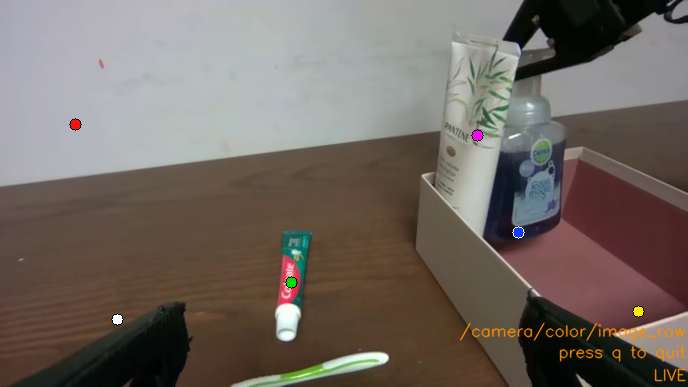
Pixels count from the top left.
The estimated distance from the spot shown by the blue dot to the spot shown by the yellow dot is 113 mm.
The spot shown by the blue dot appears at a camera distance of 326 mm.
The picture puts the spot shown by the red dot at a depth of 524 mm.
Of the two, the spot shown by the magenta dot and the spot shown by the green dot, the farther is the spot shown by the green dot.
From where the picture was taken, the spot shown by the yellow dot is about 296 mm away.
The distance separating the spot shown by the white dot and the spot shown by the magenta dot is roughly 349 mm.
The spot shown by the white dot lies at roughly 313 mm from the camera.
